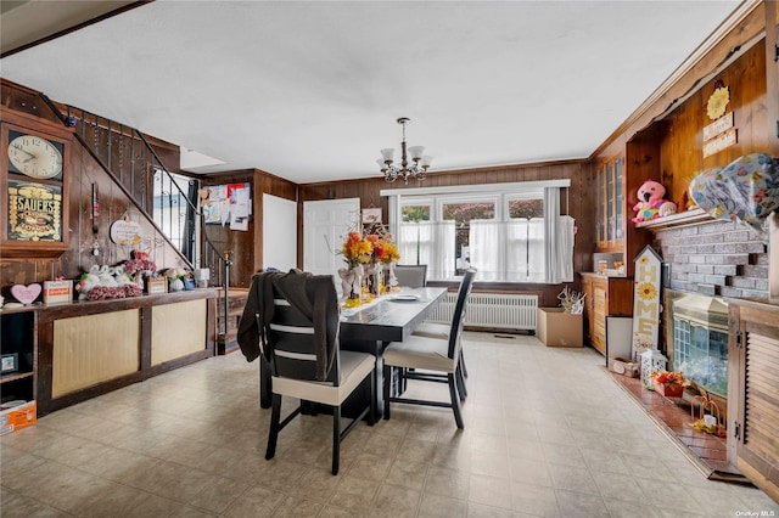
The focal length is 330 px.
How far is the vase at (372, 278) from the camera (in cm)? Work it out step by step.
Edge pixels: (376, 263), (374, 297)
Real size ~ 31.8 cm
Size in the image = sqrt((376 - 374)**2 + (297 - 263)**2) = 34 px
Depth = focal length * real size / size in the image = 330 * 31.8 / 34 = 308.6 cm
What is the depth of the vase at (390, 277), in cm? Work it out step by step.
Edge pixels: (387, 263), (391, 292)
Real size ~ 30.9 cm
Size in the image = sqrt((391 - 387)**2 + (292 - 263)**2) = 29 px
Depth = focal length * real size / size in the image = 330 * 30.9 / 29 = 351.6 cm
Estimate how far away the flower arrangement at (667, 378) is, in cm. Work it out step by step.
Edge pixels: (650, 377), (683, 377)
Real size ~ 27.7 cm
Size in the image = 683 - 650 = 33 px
Depth = focal length * real size / size in the image = 330 * 27.7 / 33 = 277.0 cm
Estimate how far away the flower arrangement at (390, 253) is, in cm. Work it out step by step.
Edge pixels: (388, 239), (388, 264)
Real size ~ 22.8 cm
Size in the image = 264 - 239 = 25 px
Depth = focal length * real size / size in the image = 330 * 22.8 / 25 = 301.0 cm
